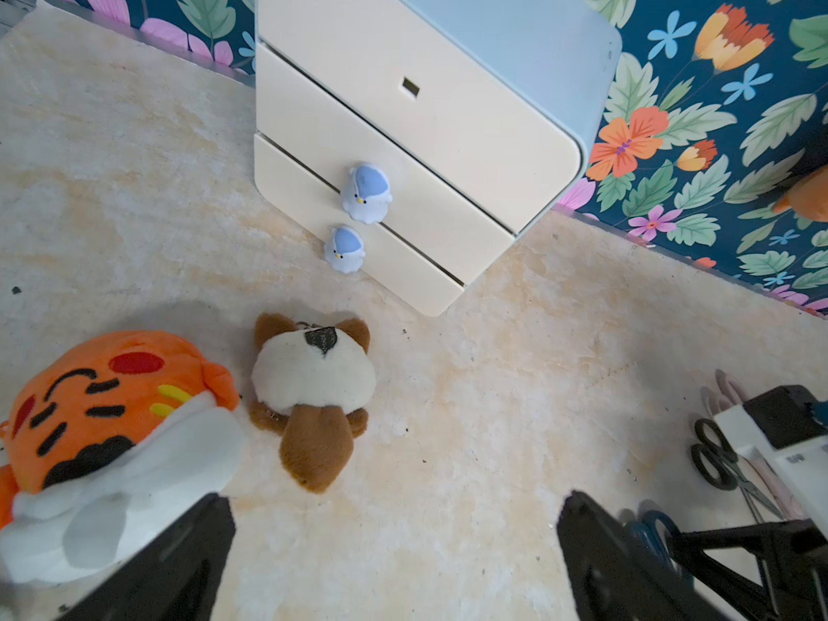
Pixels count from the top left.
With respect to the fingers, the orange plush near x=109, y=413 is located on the left.
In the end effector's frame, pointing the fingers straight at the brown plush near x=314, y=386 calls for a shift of 2.0 inches left and 1.5 inches down.
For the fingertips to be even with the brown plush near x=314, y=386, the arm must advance 3.8 inches.
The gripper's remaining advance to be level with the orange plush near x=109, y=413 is 1.9 inches.
